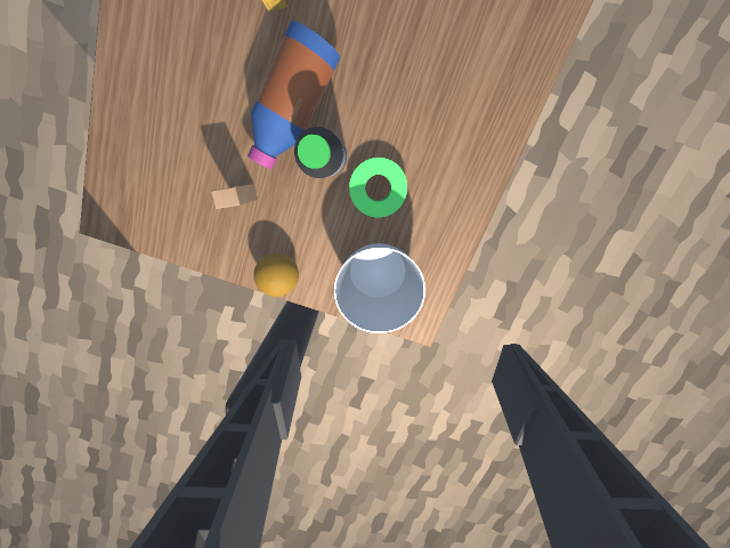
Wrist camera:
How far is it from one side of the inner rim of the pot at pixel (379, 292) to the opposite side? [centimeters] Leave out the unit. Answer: 10.1
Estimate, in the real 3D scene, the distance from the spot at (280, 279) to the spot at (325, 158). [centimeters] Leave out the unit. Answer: 16.2
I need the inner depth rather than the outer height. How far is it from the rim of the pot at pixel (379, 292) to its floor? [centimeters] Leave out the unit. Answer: 7.8
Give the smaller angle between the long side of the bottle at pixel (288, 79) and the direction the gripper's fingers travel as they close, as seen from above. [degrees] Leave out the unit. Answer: 60
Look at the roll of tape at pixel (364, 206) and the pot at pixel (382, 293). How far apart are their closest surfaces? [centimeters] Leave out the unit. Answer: 3.2
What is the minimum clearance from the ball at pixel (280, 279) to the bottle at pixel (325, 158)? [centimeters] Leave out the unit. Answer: 10.8
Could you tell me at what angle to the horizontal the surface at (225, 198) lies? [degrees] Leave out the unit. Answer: 0
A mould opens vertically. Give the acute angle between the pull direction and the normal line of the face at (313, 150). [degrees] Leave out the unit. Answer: 0
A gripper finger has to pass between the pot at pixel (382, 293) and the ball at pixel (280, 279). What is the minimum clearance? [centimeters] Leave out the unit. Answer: 5.7
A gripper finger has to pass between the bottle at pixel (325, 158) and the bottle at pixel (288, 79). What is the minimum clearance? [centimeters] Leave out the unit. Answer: 0.6
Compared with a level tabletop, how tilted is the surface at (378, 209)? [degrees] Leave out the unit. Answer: 0
